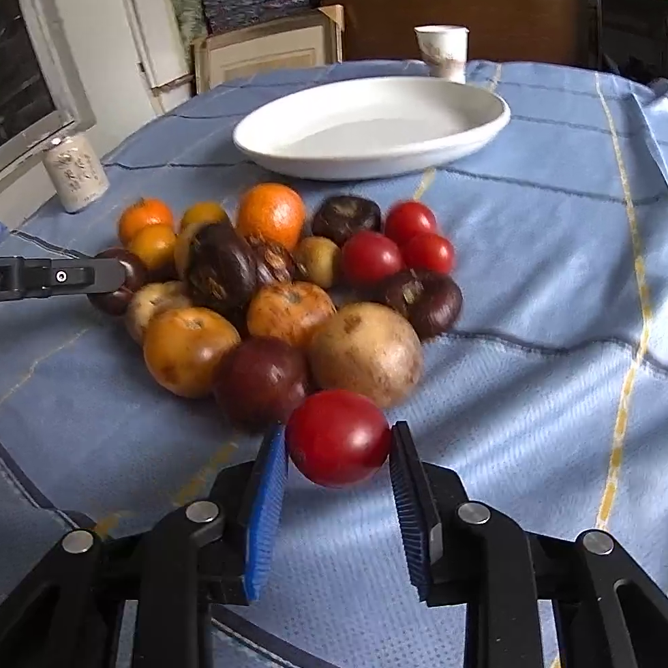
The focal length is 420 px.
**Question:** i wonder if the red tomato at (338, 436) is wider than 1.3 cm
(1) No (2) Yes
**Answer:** 2

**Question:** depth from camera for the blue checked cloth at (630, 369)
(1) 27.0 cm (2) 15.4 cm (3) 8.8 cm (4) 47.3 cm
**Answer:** 2

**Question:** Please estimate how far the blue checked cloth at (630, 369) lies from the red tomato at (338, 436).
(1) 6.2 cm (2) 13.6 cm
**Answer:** 2

